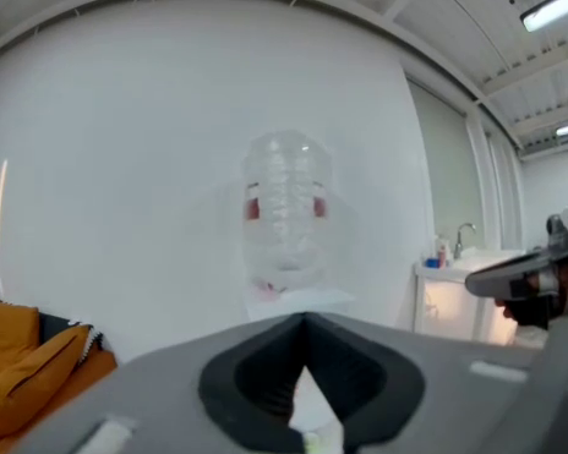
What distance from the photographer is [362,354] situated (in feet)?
0.199

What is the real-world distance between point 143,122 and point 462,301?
181.2cm

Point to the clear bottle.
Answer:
(285, 206)

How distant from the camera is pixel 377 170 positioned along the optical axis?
98.1 cm

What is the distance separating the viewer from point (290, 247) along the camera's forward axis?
0.524 meters

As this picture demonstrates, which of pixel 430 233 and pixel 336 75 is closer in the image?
pixel 336 75

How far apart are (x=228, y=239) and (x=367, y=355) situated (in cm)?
75.3

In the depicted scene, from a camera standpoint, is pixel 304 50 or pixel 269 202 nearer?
pixel 269 202

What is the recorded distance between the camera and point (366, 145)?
3.181 ft

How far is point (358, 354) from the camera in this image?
0.063m

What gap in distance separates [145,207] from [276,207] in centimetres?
59.0

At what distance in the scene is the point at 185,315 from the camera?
0.698 meters

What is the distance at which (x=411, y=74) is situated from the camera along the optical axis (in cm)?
124.7

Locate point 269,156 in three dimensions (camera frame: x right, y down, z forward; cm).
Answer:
(-4.2, -20.8, 51.9)

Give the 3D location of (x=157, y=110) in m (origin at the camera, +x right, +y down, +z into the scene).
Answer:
(-0.613, -0.547, 0.704)

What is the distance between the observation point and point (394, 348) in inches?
2.36

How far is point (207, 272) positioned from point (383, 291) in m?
0.942
